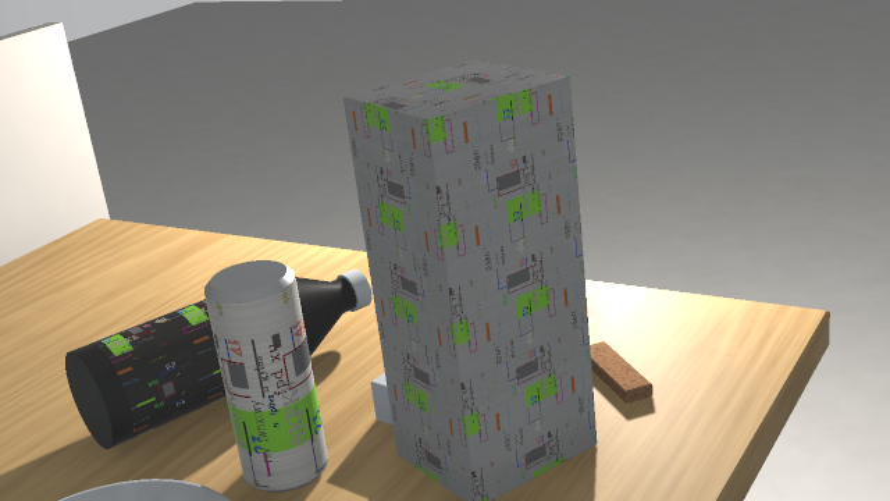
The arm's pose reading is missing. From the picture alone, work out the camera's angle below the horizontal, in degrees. 22 deg
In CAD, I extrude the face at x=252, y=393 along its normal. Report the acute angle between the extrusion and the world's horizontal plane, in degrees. 0 deg
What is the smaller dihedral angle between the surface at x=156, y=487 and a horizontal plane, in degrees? 42 deg
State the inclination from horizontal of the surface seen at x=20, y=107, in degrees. 90 deg
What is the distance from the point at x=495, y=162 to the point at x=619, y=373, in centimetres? 22.5 centimetres
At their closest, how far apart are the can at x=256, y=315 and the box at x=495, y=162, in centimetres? 4.3 centimetres
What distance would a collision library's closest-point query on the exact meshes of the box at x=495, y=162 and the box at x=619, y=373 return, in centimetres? 4.6 centimetres
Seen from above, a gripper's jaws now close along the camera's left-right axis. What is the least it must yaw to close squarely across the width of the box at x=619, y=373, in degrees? 16 deg
